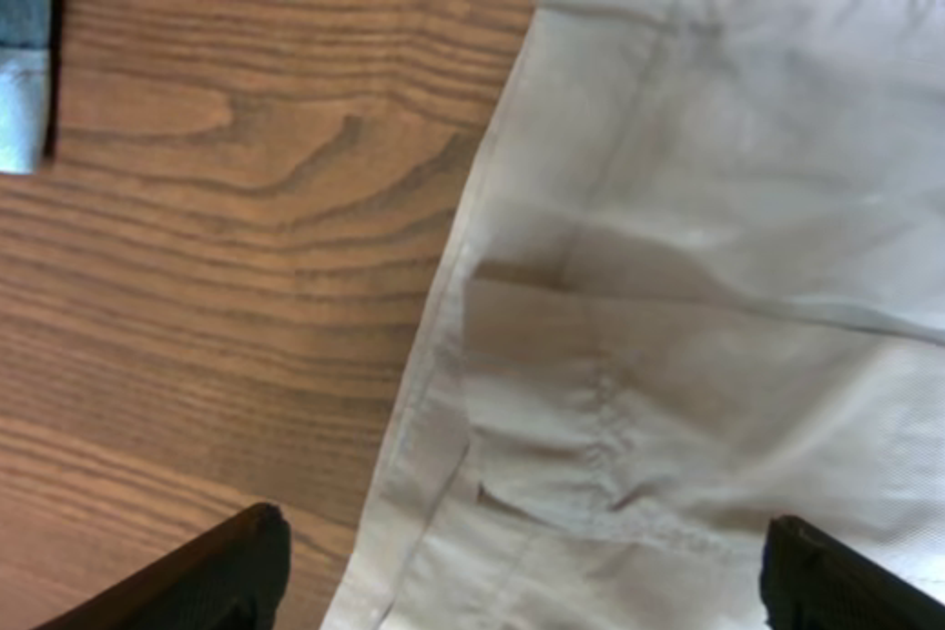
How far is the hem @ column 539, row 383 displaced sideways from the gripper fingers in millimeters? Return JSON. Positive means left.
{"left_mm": -3}
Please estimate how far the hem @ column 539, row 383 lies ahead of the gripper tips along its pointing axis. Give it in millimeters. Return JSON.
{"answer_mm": 67}
